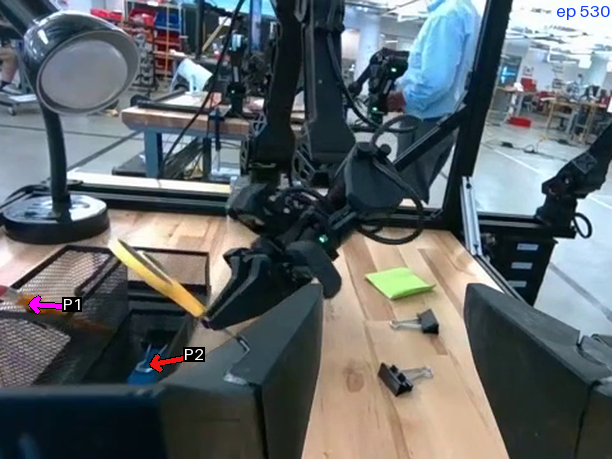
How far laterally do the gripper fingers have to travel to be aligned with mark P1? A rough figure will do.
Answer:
Something like 25 centimetres to the left.
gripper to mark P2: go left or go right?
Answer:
Hmm, left.
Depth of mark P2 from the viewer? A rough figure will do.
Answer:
Mark P2 sits about 38 centimetres away.
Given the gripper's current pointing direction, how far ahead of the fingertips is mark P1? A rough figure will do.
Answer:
Mark P1 is 16 centimetres ahead.
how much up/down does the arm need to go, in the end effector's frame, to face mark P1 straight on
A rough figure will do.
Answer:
Go 9 centimetres down.
